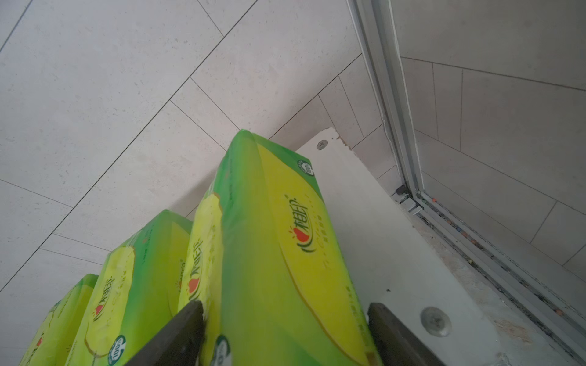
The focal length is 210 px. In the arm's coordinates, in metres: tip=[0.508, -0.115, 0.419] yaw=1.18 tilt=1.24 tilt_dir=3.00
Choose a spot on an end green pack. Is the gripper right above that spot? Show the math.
End green pack: at (285, 238)
Where the gripper would land: (285, 310)
Gap right in the picture ≈ 0.015 m
Gap up in the picture ≈ 0.021 m
Picture right, in the arm's axes = (cos(yaw), sin(yaw)) = (cos(1.18), sin(1.18)) = (0.381, 0.925)
Picture up, in the arm's axes = (-sin(yaw), cos(yaw)) = (-0.925, 0.381)
Move = gap right × picture right + gap up × picture up = 0.015 × (0.381, 0.925) + 0.021 × (-0.925, 0.381) = (-0.014, 0.022) m
Goal = tip + move = (0.508, -0.115) + (-0.014, 0.022) = (0.494, -0.093) m
Length of the move = √((-0.014)² + 0.022²) = 0.026 m
Lined up (within 0.02 m)? 0.026 ≥ 0.02, so no
